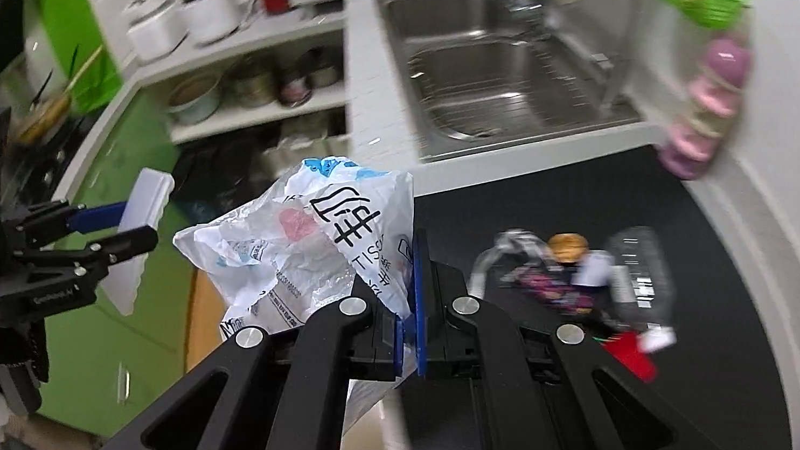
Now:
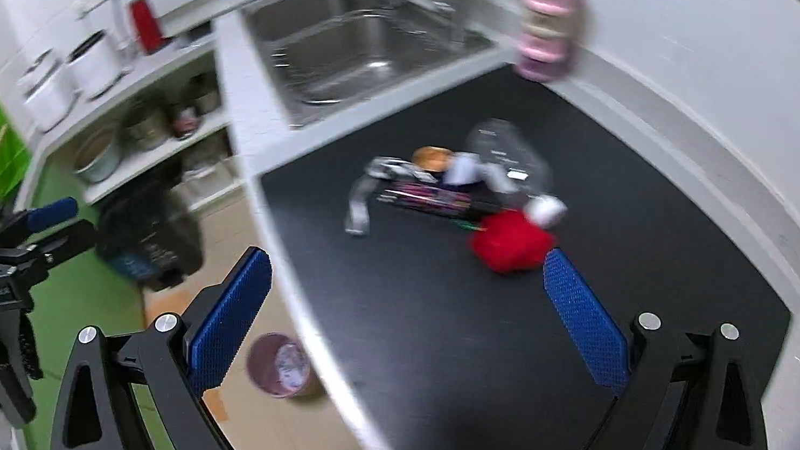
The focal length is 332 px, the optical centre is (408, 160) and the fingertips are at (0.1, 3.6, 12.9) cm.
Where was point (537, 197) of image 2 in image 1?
[657, 327]
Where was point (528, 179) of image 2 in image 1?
[653, 300]
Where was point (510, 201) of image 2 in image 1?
[627, 317]
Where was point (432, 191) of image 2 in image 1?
[559, 287]
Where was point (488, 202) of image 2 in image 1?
[607, 313]
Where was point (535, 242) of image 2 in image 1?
[639, 374]
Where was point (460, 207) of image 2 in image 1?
[581, 312]
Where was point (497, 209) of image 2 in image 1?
[614, 325]
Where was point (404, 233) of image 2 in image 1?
[517, 322]
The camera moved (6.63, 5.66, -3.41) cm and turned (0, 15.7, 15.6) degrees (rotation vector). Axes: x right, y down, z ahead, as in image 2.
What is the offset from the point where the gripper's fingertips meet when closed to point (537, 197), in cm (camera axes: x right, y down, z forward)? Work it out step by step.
Same point in image 1: (657, 327)
Lens distortion: too large to triangulate
Depth ≈ 31.3 cm
Right of the camera ≈ 12.9 cm
Down from the camera ≈ 3.7 cm
Offset = (right, down, depth) − fingertips = (12.9, 3.7, 31.3) − (0.1, 3.6, 12.9) = (12.8, 0.1, 18.4) cm
Between the fingers? no
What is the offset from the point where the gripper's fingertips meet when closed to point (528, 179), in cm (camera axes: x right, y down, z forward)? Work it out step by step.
Same point in image 1: (653, 300)
Lens distortion: too large to triangulate
Depth ≈ 32.1 cm
Right of the camera ≈ 12.2 cm
Down from the camera ≈ 1.9 cm
Offset = (right, down, depth) − fingertips = (12.2, 1.9, 32.1) − (0.1, 3.6, 12.9) = (12.1, -1.7, 19.2) cm
Between the fingers? no
